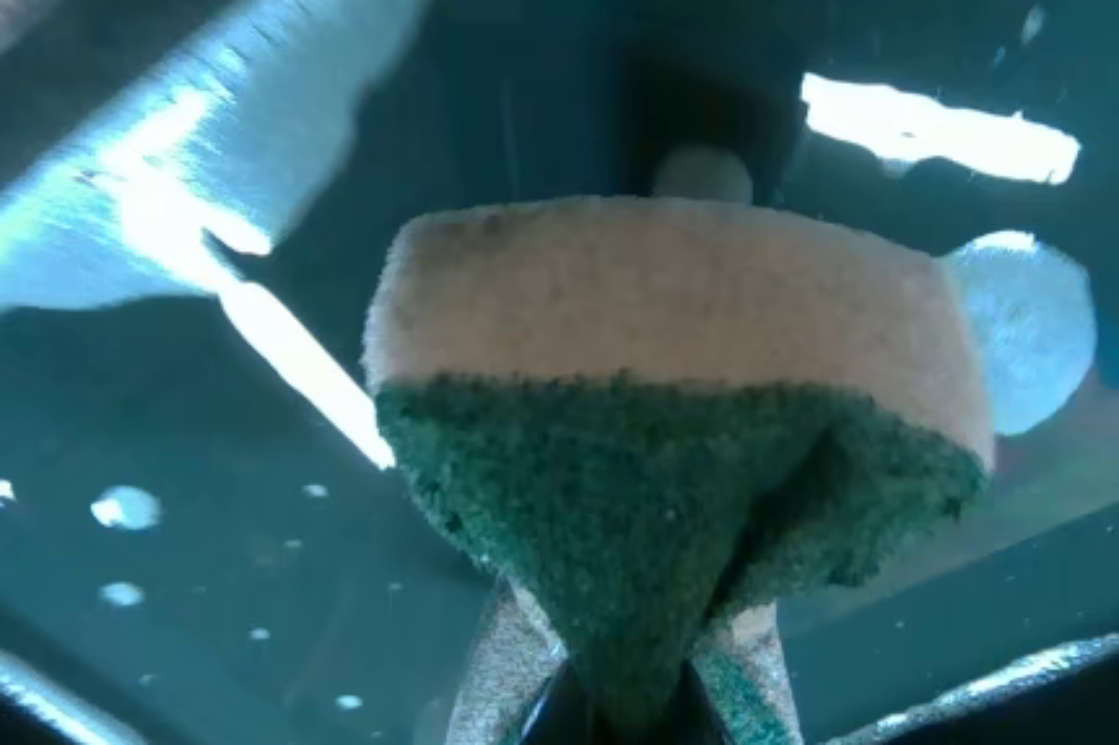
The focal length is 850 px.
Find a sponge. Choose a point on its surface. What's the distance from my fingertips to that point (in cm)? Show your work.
Where the fingertips would meet: at (615, 700), depth ≈ 9.5 cm
Sponge: at (676, 382), depth ≈ 6.5 cm
Ahead = object depth - fingertip depth = 6.5 - 9.5 = -3.0 cm
Right of the fingertips ≈ 0.5 cm
Down from the fingertips ≈ -3.5 cm
Distance = √(ahead² + right² + down²) = √((-3.0)² + 0.5² + (-3.5)²) = 4.6 cm
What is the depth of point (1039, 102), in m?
0.109
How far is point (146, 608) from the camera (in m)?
0.160
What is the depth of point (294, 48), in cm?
10.6
